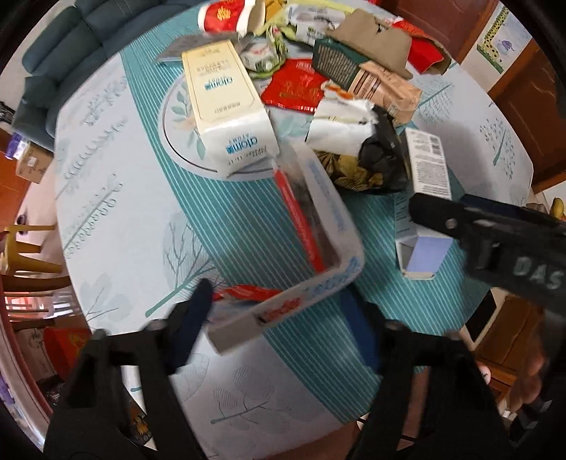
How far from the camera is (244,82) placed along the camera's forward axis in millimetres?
150

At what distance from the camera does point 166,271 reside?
16.4cm

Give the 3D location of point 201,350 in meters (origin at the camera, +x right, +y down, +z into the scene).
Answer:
(-0.063, 0.106, 0.151)

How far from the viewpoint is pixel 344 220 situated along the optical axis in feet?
0.369

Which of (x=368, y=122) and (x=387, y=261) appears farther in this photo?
(x=387, y=261)

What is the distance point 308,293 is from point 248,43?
0.270 m

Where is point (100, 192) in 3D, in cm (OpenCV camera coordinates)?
(-20.2, -3.4, 18.6)

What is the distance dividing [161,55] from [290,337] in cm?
35.7

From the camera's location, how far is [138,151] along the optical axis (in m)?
0.190

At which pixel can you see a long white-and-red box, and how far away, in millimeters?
(311, 247), 123 millimeters

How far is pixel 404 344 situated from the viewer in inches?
2.42

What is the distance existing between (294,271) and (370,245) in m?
0.062

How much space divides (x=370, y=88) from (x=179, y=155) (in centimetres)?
18.2

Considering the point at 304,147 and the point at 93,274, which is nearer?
the point at 304,147

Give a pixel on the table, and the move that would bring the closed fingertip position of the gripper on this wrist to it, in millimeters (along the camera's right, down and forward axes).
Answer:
(117, 219), offset (-162, -38, 46)

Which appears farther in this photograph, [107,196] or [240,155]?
[107,196]

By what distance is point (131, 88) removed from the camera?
0.715 ft

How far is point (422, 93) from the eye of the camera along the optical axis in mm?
184

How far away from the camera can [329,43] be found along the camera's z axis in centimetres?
15.0
